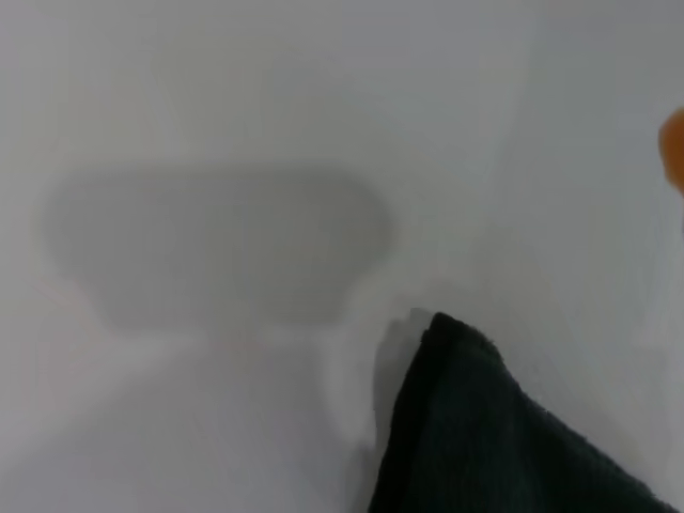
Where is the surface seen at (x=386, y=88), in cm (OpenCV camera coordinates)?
(1.7, -5.8, 22.2)

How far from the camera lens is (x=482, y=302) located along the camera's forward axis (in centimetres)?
21.3

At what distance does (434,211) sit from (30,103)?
13.5cm

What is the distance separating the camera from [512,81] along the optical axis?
226mm

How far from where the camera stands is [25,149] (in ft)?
0.683

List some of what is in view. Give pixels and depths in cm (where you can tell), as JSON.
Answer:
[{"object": "rag", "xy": [470, 438]}, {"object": "orange stain", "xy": [673, 150], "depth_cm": 22.6}]

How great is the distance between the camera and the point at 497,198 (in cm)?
21.9

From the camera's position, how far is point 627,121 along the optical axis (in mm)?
227

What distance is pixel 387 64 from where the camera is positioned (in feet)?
0.732

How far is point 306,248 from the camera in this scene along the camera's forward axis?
0.692 feet

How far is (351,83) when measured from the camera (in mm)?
221

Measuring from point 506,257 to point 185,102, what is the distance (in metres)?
0.117

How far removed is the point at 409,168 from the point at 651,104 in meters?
0.089

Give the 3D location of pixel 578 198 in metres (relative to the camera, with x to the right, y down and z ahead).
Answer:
(0.082, -0.021, 0.221)

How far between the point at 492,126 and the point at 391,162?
37 mm
